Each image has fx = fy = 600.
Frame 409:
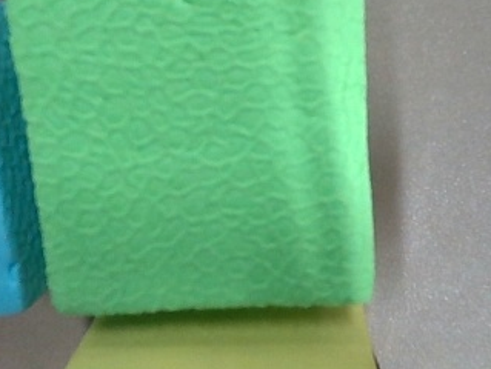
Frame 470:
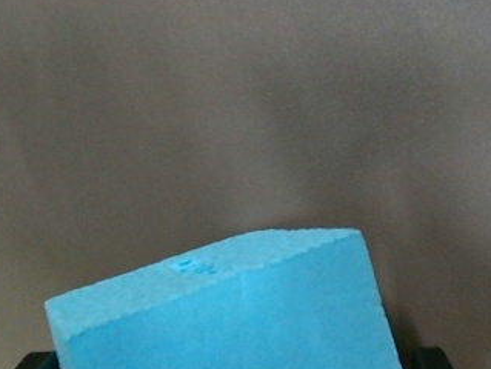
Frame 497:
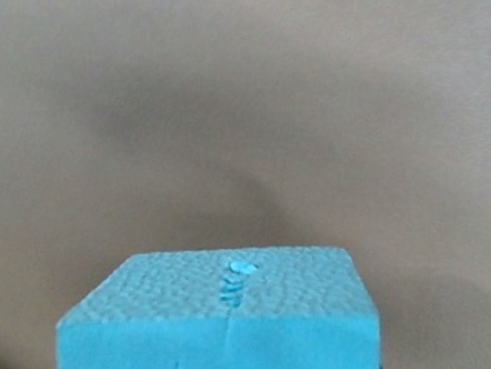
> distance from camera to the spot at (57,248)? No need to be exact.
Around 26 cm
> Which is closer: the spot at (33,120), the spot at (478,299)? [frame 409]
The spot at (33,120)
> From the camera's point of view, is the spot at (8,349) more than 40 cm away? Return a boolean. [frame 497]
False
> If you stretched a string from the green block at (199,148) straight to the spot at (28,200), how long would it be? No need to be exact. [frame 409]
Around 4 cm
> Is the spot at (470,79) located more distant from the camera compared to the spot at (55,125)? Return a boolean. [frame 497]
False
